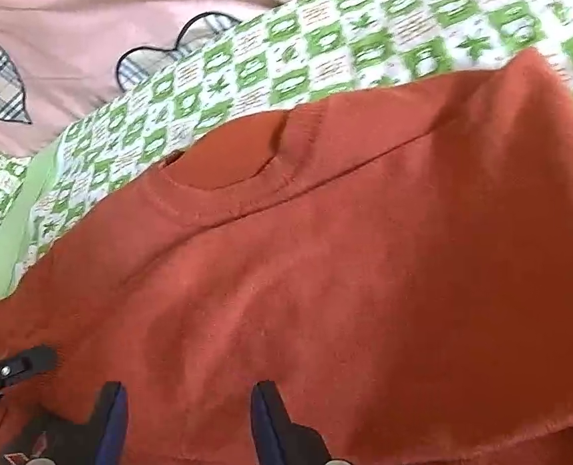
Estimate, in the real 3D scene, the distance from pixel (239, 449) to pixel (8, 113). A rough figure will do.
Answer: 67 cm
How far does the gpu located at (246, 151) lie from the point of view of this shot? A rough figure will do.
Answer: This photo doesn't show any gpu.
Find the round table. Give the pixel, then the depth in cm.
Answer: I can't answer that: there isn't a round table in the photo.
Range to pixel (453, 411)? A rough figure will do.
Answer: 14 cm
